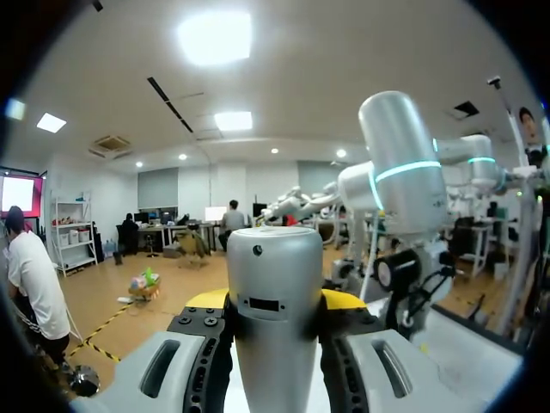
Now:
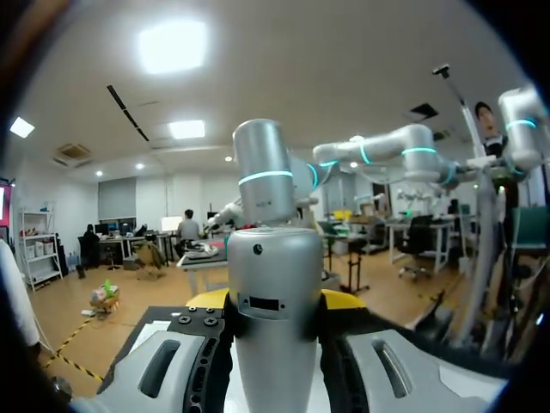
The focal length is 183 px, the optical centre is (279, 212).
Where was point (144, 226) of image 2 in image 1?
[187, 216]
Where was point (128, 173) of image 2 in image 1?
[170, 164]
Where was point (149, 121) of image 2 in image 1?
[194, 113]
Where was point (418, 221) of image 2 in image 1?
[461, 223]
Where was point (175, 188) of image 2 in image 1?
[220, 178]
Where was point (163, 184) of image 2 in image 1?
[207, 175]
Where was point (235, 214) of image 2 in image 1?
[294, 207]
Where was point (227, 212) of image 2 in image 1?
[286, 204]
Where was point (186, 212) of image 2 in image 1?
[231, 202]
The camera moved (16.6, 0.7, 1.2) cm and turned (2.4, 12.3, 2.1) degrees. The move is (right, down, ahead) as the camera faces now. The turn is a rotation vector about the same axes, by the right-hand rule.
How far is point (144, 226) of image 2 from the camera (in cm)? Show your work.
In image 1: (187, 216)
Lens distortion: too large to triangulate
Depth ≈ 380.6 cm
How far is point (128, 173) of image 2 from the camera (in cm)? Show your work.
In image 1: (170, 164)
Lens distortion: too large to triangulate
Depth ≈ 373.6 cm
